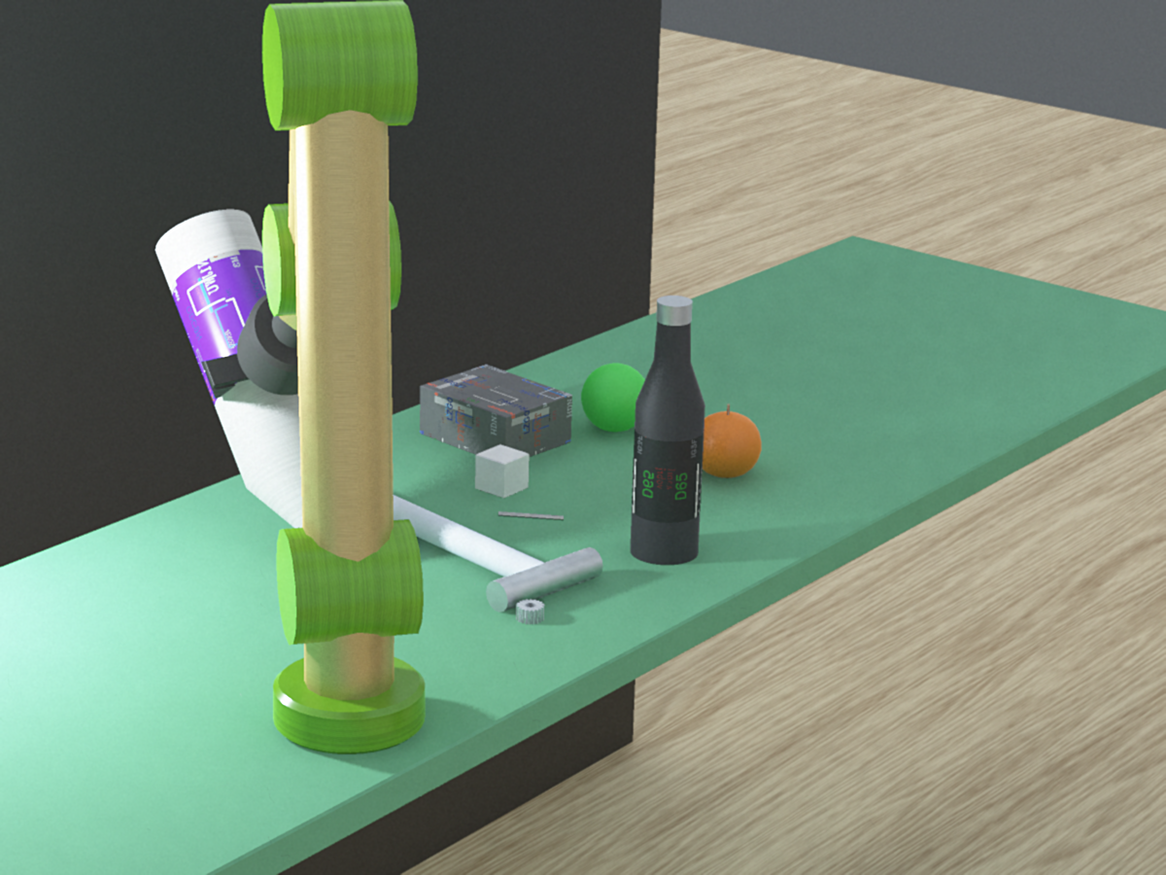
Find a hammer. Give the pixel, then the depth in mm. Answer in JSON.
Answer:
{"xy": [502, 559], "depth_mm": 2403}

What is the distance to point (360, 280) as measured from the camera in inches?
79.56

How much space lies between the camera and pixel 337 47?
196.5 cm

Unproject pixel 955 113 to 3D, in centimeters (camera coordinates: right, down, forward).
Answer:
(93.8, -81.5, 711.9)

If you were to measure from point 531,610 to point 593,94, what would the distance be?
1230 mm

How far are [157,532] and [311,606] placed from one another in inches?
18.08

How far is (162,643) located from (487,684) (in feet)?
0.886

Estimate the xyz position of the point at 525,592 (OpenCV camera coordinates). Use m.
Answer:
(-0.048, 0.129, 2.352)

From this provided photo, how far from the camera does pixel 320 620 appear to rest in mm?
2073

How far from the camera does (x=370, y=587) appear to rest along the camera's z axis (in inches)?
81.70

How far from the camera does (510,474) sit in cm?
258.2

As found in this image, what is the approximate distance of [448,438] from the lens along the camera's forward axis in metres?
2.703

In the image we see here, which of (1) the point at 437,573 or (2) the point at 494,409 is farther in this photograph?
(2) the point at 494,409

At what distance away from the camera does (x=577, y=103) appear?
3.402 m

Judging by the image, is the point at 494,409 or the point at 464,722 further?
the point at 494,409

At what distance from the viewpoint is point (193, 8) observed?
285.4cm

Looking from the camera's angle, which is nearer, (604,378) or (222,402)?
(222,402)

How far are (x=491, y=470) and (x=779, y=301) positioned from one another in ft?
2.171

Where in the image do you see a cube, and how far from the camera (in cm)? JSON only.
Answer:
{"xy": [501, 471], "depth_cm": 257.5}
